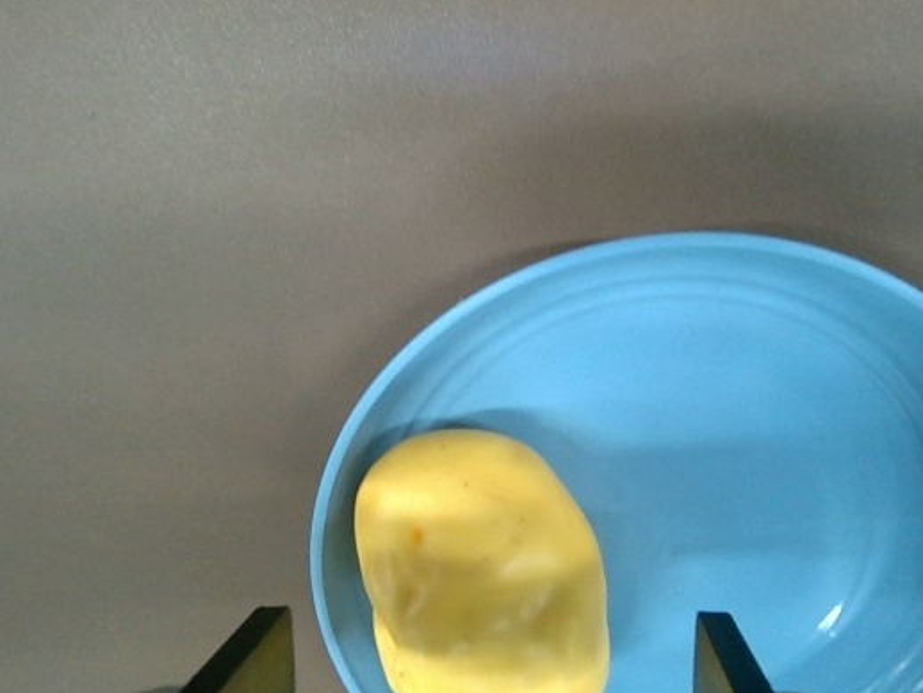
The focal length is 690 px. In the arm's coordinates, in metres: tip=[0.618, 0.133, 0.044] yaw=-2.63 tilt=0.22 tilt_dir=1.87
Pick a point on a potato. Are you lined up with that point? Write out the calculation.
Potato: pixel (476, 546)
Where the gripper would land: (500, 626)
Offset right in the image ≈ -0.005 m
Offset up in the image ≈ 0.024 m
Image right, in the arm's axes = (cos(yaw), sin(yaw)) = (cos(-2.63), sin(-2.63)) = (-0.872, -0.490)
Image up, in the arm's axes = (-sin(yaw), cos(yaw)) = (0.490, -0.872)
Move = offset right · image right + offset up · image up = -0.005 · (-0.872, -0.490) + 0.024 · (0.490, -0.872) = (0.016, -0.018) m
New position = tip + move = (0.618, 0.133) + (0.016, -0.018) = (0.634, 0.115) m
Distance to move = √(0.016² + (-0.018)²) = 0.024 m
Lined up (within 0.02 m)? 0.024 ≥ 0.02, so no
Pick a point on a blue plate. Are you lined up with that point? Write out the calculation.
Blue plate: pixel (793, 448)
Where the gripper would land: (500, 626)
Offset right in the image ≈ 0.078 m
Offset up in the image ≈ 0.028 m
Image right, in the arm's axes = (cos(yaw), sin(yaw)) = (cos(-2.63), sin(-2.63)) = (-0.872, -0.490)
Image up, in the arm's axes = (-sin(yaw), cos(yaw)) = (0.490, -0.872)
Move = offset right · image right + offset up · image up = 0.078 · (-0.872, -0.490) + 0.028 · (0.490, -0.872) = (-0.054, -0.063) m
New position = tip + move = (0.618, 0.133) + (-0.054, -0.063) = (0.564, 0.070) m
Distance to move = √((-0.054)² + (-0.063)²) = 0.083 m
Lined up (within 0.02 m)? 0.083 ≥ 0.02, so no
